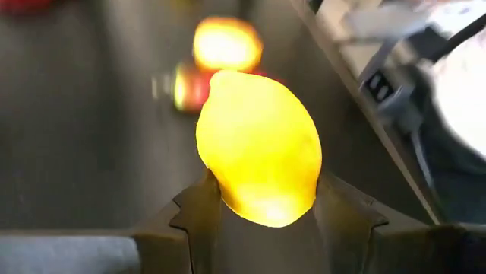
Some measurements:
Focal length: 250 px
I need the width of the yellow lemon at [259, 144]. Use centimeters. Round it. Digits only. 5
